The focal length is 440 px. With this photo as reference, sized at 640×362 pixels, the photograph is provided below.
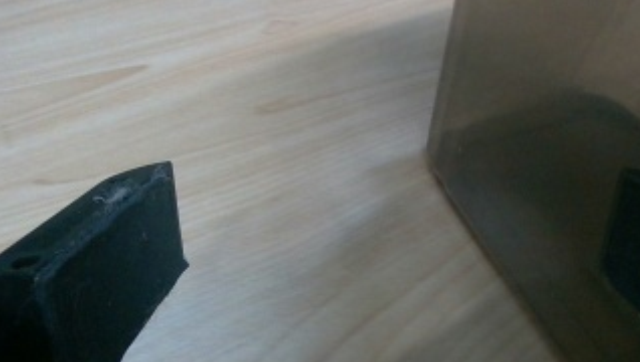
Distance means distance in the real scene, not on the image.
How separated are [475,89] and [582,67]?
0.157 ft

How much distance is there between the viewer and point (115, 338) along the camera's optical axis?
0.238ft

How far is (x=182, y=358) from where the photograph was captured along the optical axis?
0.452 feet

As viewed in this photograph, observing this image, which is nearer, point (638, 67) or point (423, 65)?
point (638, 67)

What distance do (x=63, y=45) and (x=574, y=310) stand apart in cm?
25.0

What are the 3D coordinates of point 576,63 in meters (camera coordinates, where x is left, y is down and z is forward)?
(-0.055, -0.025, 0.090)

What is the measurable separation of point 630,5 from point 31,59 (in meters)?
0.245

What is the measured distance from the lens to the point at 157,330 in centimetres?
14.2

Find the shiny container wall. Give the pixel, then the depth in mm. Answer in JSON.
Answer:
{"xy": [610, 77], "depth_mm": 83}

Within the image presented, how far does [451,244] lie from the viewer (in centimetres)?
16.4

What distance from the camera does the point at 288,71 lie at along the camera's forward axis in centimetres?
22.1

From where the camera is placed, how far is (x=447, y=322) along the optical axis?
5.76 inches

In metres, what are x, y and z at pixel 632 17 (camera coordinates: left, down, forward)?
(-0.058, -0.030, 0.076)

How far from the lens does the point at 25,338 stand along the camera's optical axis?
0.059m

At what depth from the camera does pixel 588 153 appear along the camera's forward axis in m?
0.093

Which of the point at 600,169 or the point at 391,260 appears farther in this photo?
the point at 391,260

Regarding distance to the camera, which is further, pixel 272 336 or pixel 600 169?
pixel 272 336

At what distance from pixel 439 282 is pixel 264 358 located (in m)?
0.065
